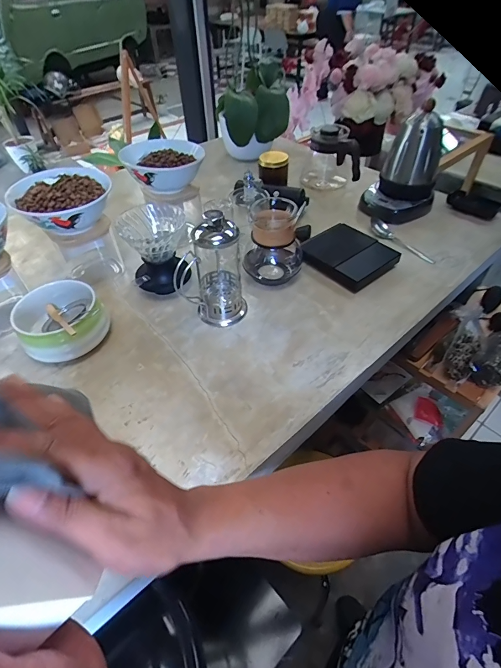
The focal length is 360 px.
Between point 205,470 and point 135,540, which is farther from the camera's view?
point 205,470

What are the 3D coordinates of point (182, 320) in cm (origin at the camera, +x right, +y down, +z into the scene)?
(-11.6, -2.2, 60.9)

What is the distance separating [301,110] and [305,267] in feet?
2.691

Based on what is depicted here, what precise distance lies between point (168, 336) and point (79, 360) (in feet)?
0.458

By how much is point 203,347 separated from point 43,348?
0.236 m

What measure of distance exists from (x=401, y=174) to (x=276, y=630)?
4.578 feet

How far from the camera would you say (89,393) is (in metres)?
0.512

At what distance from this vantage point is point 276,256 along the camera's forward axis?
0.682 meters

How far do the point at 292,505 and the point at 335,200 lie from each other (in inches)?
29.99

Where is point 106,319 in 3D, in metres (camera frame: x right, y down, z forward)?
(-0.236, -0.024, 0.590)

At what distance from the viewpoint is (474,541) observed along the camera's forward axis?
0.263 metres

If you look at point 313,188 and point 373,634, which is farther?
point 313,188

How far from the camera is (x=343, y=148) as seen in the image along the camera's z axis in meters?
0.810

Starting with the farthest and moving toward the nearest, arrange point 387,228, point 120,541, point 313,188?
point 313,188, point 387,228, point 120,541

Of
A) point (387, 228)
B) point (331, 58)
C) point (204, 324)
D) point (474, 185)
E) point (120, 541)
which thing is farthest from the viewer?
point (474, 185)

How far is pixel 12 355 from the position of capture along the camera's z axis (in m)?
0.564

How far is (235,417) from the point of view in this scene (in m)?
0.478

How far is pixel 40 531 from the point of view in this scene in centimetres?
20.3

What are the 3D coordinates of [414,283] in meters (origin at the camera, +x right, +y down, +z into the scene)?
(0.295, -0.091, 0.648)

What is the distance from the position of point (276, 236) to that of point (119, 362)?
320 mm

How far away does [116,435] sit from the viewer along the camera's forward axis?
46.2 centimetres

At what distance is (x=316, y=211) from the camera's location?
2.738ft

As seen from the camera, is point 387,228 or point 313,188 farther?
point 313,188
